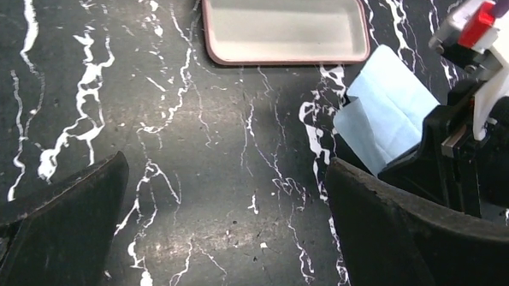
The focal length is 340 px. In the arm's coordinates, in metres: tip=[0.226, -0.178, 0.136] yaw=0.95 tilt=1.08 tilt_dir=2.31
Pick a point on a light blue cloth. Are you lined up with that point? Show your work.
Light blue cloth: pixel (381, 122)
Where the gripper would land, going straight down: (172, 170)
Error right in the picture: about 0.210 m
Error up in the picture: about 0.049 m
Picture right, in the arm's axes = (cos(yaw), sin(yaw)) = (cos(0.95), sin(0.95)) = (0.582, 0.813)
Picture up, in the arm's axes = (-sin(yaw), cos(yaw)) = (-0.813, 0.582)
Move = error right * picture right + error up * picture up = 0.210 * (0.582, 0.813) + 0.049 * (-0.813, 0.582) = (0.082, 0.199) m
Target = tip + move = (0.226, -0.178) + (0.082, 0.199) = (0.308, 0.021) m
Length of the move = sqrt(0.082^2 + 0.199^2) = 0.215 m
Lined up (within 0.02 m)? 0.215 >= 0.02, so no
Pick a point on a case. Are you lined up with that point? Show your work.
Case: pixel (280, 7)
Where the gripper would land, going straight down: (172, 170)
Error right in the picture: about 0.095 m
Error up in the picture: about 0.151 m
Picture right, in the arm's axes = (cos(yaw), sin(yaw)) = (cos(0.95), sin(0.95)) = (0.582, 0.813)
Picture up, in the arm's axes = (-sin(yaw), cos(yaw)) = (-0.813, 0.582)
Move = error right * picture right + error up * picture up = 0.095 * (0.582, 0.813) + 0.151 * (-0.813, 0.582) = (-0.067, 0.165) m
Target = tip + move = (0.226, -0.178) + (-0.067, 0.165) = (0.159, -0.013) m
Length of the move = sqrt((-0.067)^2 + 0.165^2) = 0.178 m
Lined up (within 0.02 m)? 0.178 >= 0.02, so no
